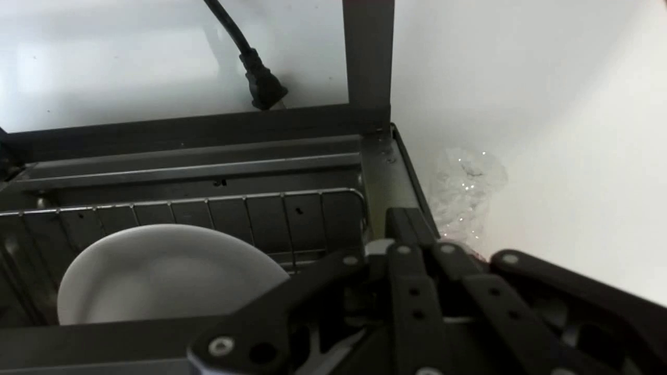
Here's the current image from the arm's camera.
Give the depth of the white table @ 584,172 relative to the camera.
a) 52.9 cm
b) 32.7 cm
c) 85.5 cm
b
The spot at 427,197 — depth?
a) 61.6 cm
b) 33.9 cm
b
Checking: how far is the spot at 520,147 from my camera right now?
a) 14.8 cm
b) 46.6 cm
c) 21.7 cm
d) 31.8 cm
d
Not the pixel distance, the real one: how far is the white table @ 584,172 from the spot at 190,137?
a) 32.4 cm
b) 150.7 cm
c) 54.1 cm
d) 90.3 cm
a
